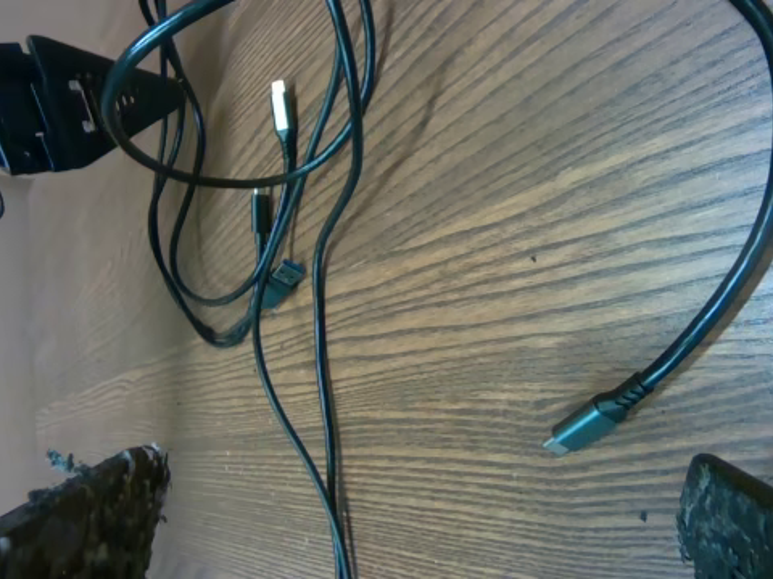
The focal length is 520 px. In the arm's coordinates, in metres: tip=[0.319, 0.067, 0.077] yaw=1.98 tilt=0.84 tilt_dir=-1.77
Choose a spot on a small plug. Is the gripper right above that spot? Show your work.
Small plug: pixel (593, 420)
Where the gripper would land: (622, 405)
Gap right in the picture ~ -0.009 m
Gap up in the picture ~ -0.006 m
Picture right, in the arm's axes = (cos(yaw), sin(yaw)) = (cos(1.98), sin(1.98)) = (-0.398, 0.917)
Picture up, in the arm's axes = (-sin(yaw), cos(yaw)) = (-0.917, -0.398)
Move = gap right * picture right + gap up * picture up = -0.009 * (-0.398, 0.917) + (-0.006) * (-0.917, -0.398) = (0.009, -0.006) m
Goal = tip + move = (0.319, 0.067) + (0.009, -0.006) = (0.328, 0.061) m
Length of the move = sqrt(0.009**2 + (-0.006)**2) = 0.011 m
Lined up (within 0.02 m)? 0.011 < 0.02, so yes
